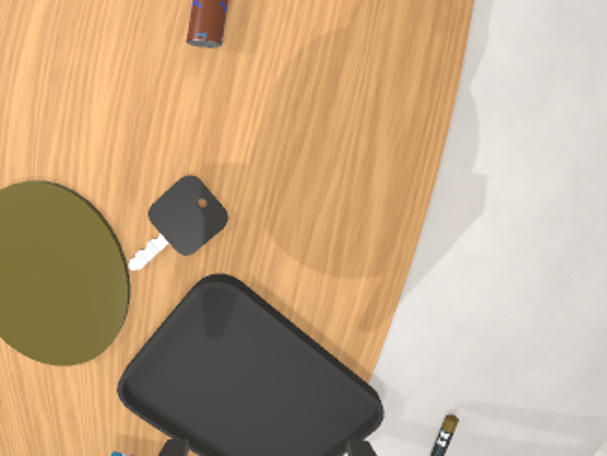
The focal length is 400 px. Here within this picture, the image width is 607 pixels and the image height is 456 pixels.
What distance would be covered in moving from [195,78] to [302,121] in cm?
4.8

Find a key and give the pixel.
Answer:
(182,219)

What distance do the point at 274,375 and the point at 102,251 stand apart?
0.101 m

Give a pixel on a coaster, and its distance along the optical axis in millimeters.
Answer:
(49, 273), 161 millimeters

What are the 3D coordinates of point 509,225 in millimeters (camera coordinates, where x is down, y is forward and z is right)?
(-4, 181, 103)

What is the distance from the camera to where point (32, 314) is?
0.164 meters

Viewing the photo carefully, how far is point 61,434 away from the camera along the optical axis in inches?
7.31

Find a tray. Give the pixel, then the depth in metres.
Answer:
[248,388], 0.184 metres

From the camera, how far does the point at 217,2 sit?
5.32 inches

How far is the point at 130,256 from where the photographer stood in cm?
16.7

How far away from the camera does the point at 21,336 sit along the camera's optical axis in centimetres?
16.6

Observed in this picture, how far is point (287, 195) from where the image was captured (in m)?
0.168

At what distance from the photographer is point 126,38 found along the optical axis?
14.6 cm

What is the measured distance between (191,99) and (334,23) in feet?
0.220

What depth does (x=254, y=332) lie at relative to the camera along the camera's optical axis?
177 mm

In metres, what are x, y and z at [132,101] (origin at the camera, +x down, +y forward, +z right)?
(-0.056, 0.152, -0.071)
